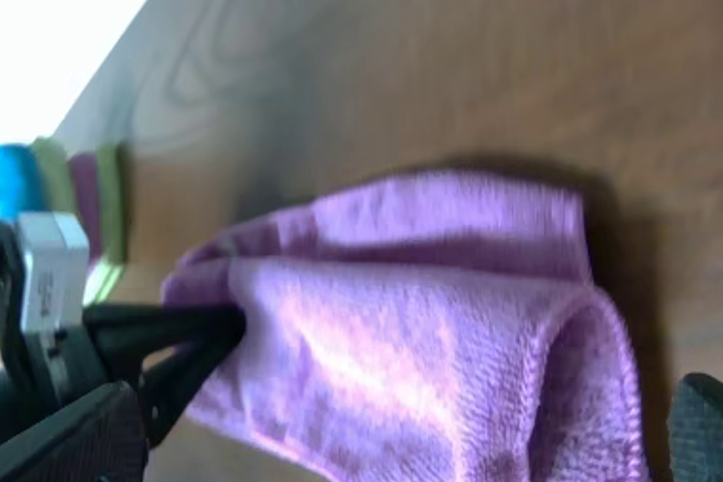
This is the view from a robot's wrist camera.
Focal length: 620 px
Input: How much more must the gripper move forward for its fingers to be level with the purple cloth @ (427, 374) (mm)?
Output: roughly 69 mm
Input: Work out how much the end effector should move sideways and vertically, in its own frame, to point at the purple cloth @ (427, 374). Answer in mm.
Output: 9 mm to the right; 49 mm down
